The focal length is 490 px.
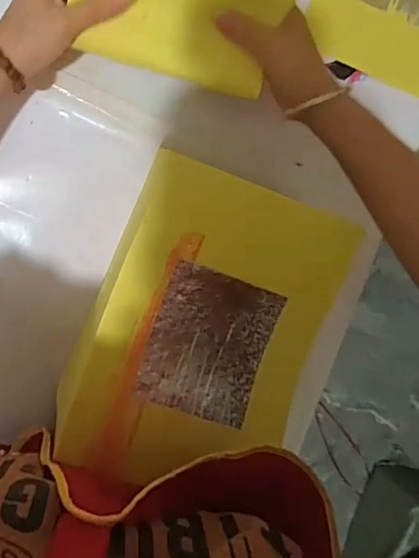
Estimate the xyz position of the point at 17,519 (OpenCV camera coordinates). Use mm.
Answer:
(-92, 108, 249)

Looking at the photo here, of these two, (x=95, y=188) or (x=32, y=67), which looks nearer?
(x=32, y=67)

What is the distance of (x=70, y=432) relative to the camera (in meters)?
0.36

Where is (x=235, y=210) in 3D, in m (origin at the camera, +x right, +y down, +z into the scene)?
(0.018, -0.056, 0.381)

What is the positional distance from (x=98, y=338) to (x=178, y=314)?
61mm

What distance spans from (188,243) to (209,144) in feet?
0.48

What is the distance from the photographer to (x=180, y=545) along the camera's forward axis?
271 millimetres

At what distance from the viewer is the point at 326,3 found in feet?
1.50

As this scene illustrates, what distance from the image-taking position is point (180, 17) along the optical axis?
0.34 metres

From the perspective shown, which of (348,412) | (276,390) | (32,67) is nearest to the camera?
(32,67)

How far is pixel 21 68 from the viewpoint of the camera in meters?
0.30

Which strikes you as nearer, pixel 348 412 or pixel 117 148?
pixel 117 148

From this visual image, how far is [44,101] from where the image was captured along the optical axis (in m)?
0.40

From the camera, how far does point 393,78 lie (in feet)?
1.60

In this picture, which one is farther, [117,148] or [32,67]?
[117,148]

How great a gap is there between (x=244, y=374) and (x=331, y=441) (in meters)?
1.35

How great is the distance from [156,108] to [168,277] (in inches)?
6.89

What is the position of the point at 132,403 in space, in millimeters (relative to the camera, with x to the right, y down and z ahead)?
(-58, 84, 375)

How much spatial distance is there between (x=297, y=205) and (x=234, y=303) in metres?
0.09

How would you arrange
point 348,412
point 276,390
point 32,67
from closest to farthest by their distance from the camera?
1. point 32,67
2. point 276,390
3. point 348,412

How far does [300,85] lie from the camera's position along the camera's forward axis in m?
0.38

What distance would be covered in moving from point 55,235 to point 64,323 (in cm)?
8.5

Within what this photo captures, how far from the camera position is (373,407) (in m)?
1.64
